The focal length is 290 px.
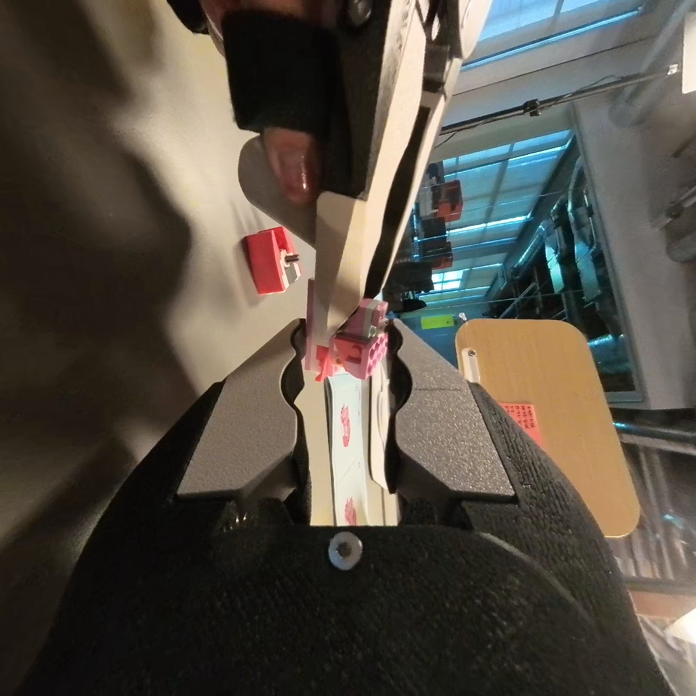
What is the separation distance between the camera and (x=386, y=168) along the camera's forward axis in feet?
0.291

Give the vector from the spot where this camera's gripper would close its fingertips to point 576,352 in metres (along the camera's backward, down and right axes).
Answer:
(-0.363, 0.022, 0.404)

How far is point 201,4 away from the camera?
0.094 m

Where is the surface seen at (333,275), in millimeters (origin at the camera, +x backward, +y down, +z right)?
(-105, -26, -5)

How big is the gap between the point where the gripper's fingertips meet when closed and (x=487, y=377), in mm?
420

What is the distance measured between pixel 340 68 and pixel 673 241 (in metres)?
3.686

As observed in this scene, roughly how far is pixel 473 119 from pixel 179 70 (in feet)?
3.473

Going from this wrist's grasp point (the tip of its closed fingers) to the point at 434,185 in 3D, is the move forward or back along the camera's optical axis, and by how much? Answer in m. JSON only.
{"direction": "forward", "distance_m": 3.519}

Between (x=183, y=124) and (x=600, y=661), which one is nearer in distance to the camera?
(x=600, y=661)

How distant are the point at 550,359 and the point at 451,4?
1.813 feet

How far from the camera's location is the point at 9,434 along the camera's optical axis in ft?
0.217

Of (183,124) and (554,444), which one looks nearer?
(183,124)

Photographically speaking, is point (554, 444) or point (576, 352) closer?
point (554, 444)

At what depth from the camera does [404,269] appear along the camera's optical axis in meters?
4.103

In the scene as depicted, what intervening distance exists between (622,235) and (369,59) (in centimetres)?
357.2

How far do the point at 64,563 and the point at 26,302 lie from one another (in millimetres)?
66

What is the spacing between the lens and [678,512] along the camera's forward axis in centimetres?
260.2

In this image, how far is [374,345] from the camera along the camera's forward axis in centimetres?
13.5

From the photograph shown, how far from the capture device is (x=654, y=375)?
2307mm

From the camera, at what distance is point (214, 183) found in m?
0.144

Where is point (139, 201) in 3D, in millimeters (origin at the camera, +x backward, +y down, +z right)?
(-103, -52, -74)

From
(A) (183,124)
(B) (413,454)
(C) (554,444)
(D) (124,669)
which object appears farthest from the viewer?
(C) (554,444)

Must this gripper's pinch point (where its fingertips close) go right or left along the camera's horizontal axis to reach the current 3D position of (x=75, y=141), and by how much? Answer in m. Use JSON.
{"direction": "left", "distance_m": 0.079}

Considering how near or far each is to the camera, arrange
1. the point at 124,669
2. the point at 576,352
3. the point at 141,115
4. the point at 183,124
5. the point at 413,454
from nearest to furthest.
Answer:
the point at 124,669 → the point at 413,454 → the point at 141,115 → the point at 183,124 → the point at 576,352

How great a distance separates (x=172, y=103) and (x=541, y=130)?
14.011ft

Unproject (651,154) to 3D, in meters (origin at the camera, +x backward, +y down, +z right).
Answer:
(-2.591, -1.713, 2.697)

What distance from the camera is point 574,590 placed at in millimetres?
49
